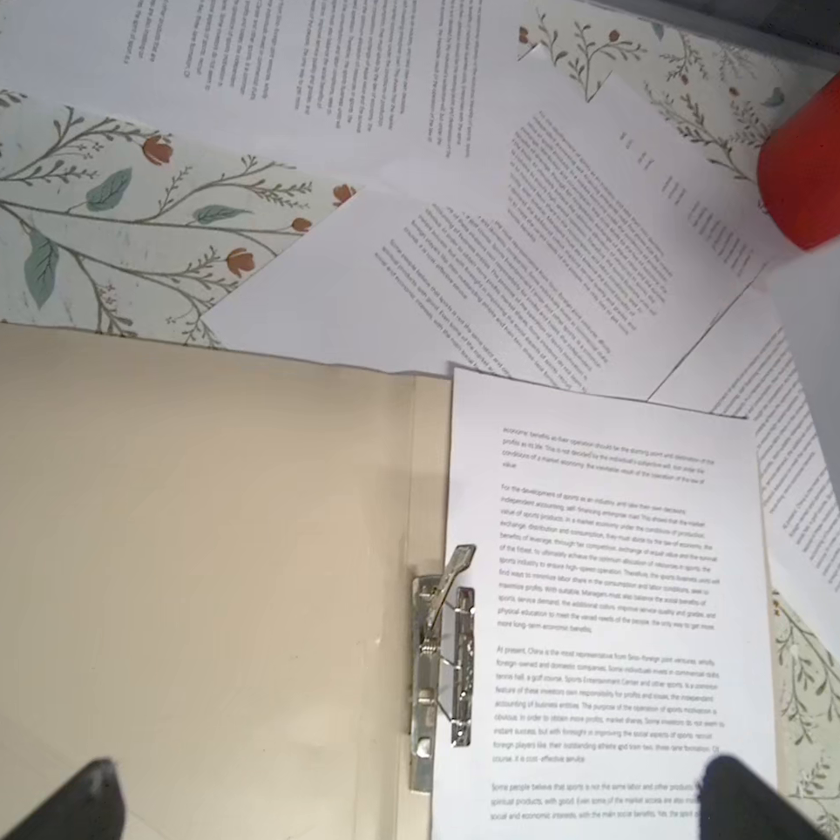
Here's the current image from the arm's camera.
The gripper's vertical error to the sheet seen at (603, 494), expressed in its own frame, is 0.089 m down.
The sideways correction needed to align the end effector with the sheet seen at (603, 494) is 0.120 m to the right.
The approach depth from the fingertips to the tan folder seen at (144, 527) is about 0.183 m.
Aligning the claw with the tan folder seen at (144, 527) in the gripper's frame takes 0.127 m to the left and 0.070 m down.
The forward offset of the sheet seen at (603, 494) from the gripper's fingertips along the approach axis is 0.242 m.
